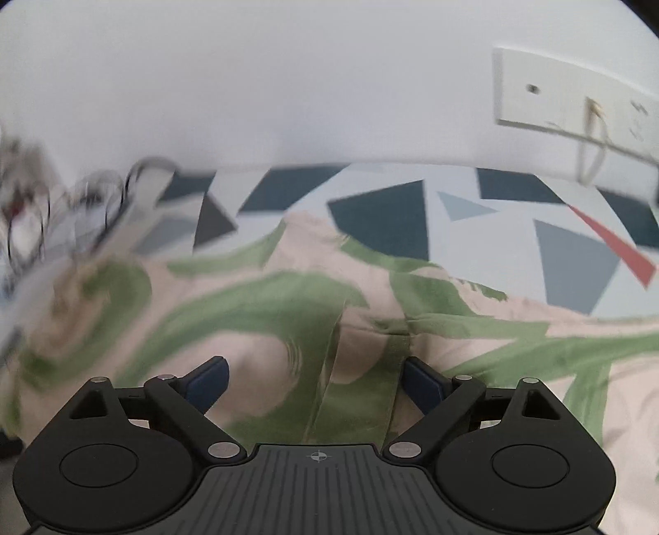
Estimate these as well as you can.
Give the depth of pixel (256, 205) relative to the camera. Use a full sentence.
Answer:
From the viewpoint of this photo, pixel (256, 205) is 0.336 meters away.
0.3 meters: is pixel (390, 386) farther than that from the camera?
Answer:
No.
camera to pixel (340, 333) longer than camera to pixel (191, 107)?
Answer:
No.
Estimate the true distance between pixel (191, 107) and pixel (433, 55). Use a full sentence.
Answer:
The direct distance between pixel (191, 107) and pixel (433, 55) works out to 0.332 meters.
